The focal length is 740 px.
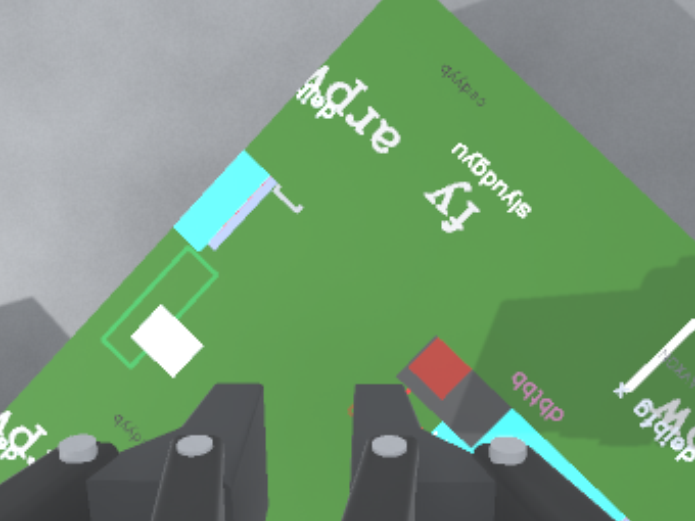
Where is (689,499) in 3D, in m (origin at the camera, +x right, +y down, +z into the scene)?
(0.066, 0.046, 0.141)

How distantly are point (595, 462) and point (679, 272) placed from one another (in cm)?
4.0

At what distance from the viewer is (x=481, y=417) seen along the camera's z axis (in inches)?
5.69

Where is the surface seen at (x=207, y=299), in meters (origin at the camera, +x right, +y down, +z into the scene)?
(-0.028, 0.008, 0.150)

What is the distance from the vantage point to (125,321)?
0.151m

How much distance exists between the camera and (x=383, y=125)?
0.476ft

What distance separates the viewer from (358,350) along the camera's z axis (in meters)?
0.147

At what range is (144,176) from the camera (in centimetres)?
18.0

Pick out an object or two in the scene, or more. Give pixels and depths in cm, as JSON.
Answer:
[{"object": "book", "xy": [469, 307], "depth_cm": 14.4}]

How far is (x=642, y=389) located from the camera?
5.55 inches

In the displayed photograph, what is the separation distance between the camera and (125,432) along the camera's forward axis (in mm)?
152

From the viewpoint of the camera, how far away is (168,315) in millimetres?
151
